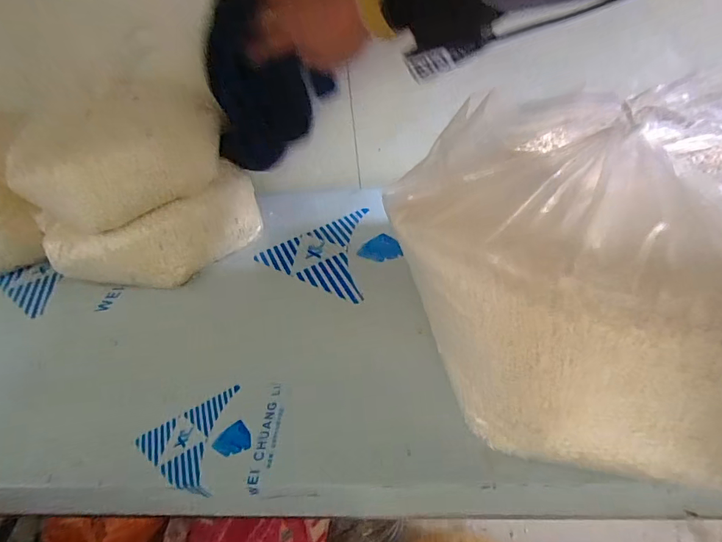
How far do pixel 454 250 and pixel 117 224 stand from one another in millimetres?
302

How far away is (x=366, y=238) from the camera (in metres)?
0.45

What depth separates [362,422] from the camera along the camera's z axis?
10.75 inches

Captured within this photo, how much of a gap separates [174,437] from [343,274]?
0.19 metres

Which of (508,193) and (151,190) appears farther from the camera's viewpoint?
(151,190)

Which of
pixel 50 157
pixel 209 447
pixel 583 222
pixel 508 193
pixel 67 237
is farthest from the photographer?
pixel 67 237

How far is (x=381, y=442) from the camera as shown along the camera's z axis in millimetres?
260

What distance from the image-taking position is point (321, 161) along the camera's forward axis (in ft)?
1.74

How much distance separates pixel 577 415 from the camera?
0.20 metres

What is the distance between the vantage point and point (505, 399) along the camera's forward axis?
224 mm

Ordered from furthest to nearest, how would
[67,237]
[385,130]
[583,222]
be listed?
[385,130] > [67,237] > [583,222]

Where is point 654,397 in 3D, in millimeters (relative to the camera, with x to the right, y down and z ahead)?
(126, 54, 187)

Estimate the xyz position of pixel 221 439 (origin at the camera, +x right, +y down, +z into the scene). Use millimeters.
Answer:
(-86, 104, 269)

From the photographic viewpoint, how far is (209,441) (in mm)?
268

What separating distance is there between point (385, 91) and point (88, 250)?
1.137 feet

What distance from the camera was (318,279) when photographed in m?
0.39

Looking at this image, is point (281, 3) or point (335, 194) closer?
point (281, 3)

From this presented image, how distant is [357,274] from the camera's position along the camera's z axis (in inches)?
15.51

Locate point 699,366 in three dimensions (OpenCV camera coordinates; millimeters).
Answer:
(139, 39, 179)

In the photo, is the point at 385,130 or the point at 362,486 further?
the point at 385,130

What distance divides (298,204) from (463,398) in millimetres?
340

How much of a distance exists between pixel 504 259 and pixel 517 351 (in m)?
0.04

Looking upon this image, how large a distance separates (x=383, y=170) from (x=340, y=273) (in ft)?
0.65
